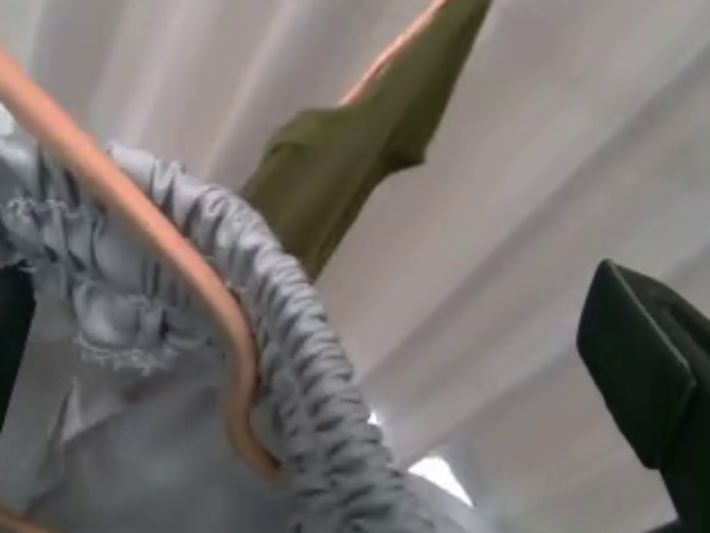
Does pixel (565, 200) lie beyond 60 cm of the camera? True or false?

true

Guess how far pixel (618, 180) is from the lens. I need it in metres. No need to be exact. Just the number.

1.01

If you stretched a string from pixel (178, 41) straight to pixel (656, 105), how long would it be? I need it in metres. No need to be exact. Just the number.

0.74

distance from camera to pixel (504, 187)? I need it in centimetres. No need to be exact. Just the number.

110

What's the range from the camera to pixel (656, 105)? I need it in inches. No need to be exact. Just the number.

37

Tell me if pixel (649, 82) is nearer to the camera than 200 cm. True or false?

true

